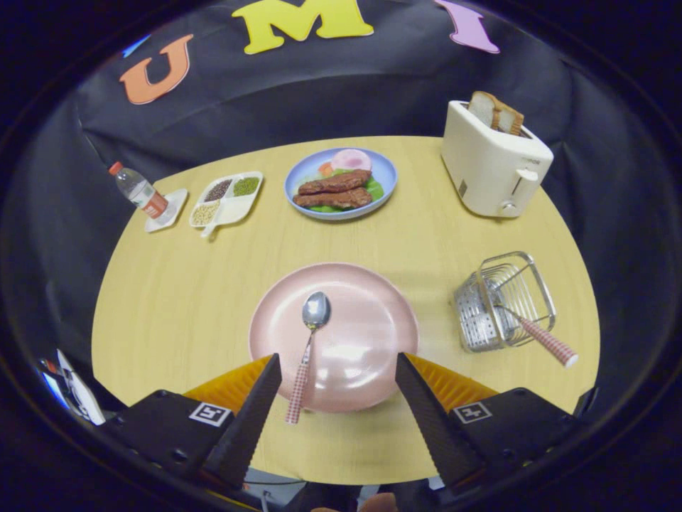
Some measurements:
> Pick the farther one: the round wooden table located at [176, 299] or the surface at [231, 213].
Farther: the surface at [231, 213]
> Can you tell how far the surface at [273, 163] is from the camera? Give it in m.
0.496m from the camera.
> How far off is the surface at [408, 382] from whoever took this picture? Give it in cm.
Depth: 11.0cm.
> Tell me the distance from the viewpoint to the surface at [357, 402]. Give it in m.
The surface at [357, 402] sits about 0.204m away.
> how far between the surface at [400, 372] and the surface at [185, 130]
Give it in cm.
Approximately 85.4cm.
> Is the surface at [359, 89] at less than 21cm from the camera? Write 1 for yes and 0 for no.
0
